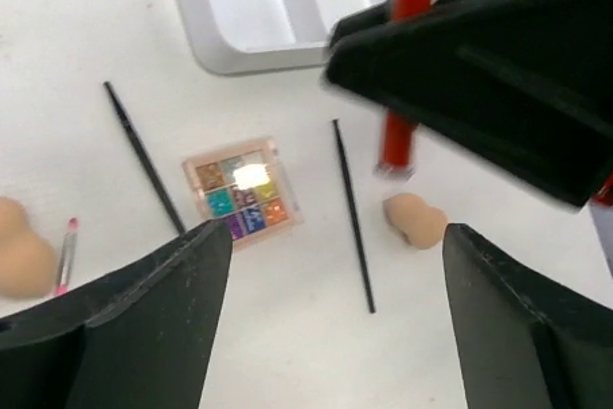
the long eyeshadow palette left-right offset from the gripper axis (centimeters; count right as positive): -8.0
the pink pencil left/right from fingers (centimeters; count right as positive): -15.8
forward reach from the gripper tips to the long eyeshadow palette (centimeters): 15.1
